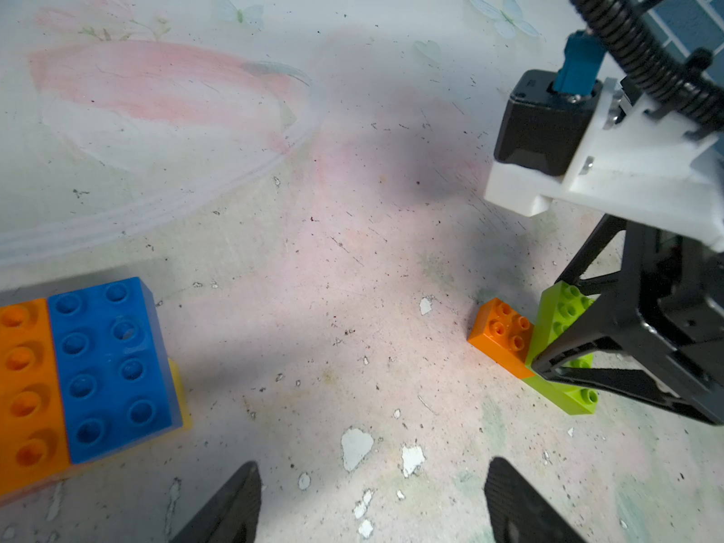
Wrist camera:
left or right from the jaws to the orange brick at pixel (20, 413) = left
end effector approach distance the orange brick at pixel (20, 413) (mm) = 16
